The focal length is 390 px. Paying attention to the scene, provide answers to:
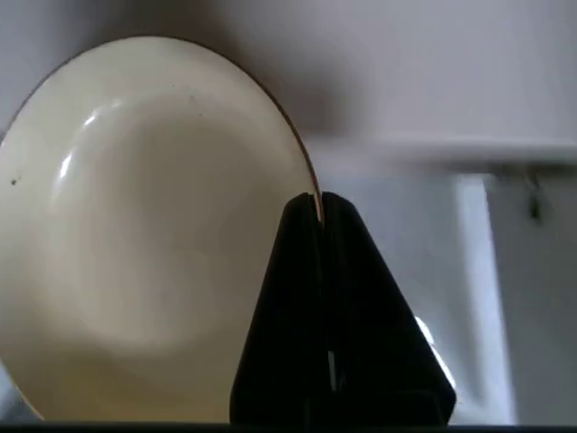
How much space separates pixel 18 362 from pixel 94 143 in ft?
0.301

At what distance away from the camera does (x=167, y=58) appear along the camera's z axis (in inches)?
5.76

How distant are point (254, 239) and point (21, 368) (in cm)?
10.3

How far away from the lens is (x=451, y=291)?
23.00 inches

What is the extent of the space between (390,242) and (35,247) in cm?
50.4

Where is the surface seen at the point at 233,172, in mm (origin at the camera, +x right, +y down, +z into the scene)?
(-22, -17, 156)

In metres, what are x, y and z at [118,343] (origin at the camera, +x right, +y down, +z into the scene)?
(-0.072, 0.054, 0.166)

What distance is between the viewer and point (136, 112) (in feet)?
0.528

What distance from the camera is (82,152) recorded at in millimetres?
167

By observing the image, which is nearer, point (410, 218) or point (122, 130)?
point (122, 130)

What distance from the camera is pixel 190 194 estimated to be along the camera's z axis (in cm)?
16.1

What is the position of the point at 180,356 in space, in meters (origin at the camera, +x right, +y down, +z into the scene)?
(-0.045, 0.059, 0.165)

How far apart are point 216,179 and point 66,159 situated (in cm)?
6.8

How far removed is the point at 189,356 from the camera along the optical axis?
16.4 cm

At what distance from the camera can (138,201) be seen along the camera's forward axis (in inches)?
6.49

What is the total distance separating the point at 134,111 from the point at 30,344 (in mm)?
102

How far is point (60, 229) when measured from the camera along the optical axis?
0.167 meters

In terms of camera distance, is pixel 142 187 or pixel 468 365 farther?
pixel 468 365

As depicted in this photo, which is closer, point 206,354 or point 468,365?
point 206,354

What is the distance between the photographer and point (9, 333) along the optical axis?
0.505 feet

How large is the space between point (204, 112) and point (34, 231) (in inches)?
3.50
